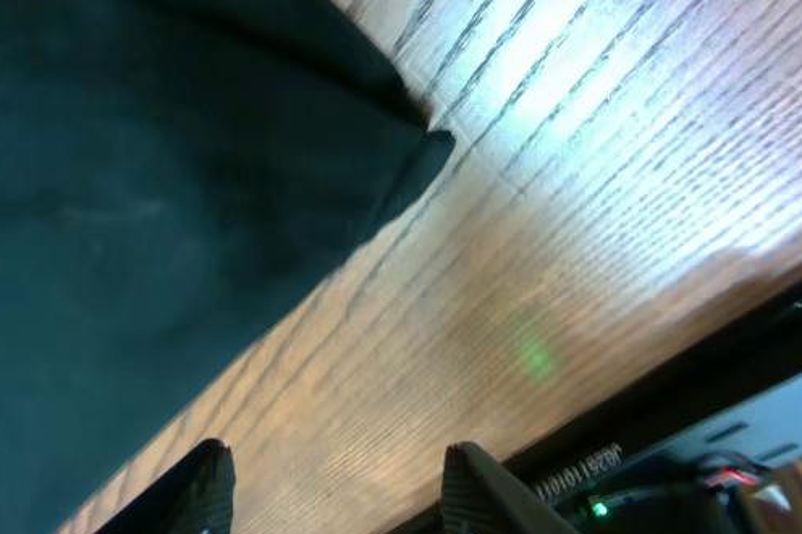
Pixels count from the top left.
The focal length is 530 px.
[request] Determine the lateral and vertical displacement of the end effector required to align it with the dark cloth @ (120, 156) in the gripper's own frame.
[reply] It's 49 mm left and 47 mm up.
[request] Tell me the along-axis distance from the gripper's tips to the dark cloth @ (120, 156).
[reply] Something like 46 mm.
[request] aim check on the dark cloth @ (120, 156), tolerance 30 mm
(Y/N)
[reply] N
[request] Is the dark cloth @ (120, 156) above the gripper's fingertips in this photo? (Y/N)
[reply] Y.
